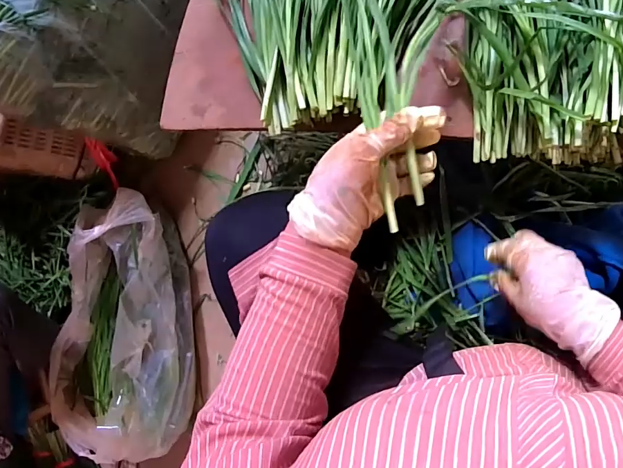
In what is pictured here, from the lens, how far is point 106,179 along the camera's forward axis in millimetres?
1046

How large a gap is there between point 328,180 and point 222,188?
0.64 m

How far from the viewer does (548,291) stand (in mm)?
316

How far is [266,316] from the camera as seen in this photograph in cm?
32.0

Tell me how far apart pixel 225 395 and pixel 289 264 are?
0.12 metres

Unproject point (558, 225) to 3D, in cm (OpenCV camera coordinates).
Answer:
(32.2, -1.5, 49.0)

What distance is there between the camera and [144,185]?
1001 millimetres

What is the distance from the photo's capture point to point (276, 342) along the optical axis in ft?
1.03

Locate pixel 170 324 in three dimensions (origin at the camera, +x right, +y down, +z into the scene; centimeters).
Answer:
(-31.2, 18.0, 85.9)

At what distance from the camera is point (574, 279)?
31.9 centimetres

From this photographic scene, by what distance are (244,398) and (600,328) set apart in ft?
0.95

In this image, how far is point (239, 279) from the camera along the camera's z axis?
1.187 feet

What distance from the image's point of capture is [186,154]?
3.096ft

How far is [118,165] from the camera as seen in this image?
103.3 cm

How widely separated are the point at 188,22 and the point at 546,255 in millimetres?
558

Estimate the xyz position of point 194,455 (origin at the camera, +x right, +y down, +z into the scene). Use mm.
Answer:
(-100, 160, 284)
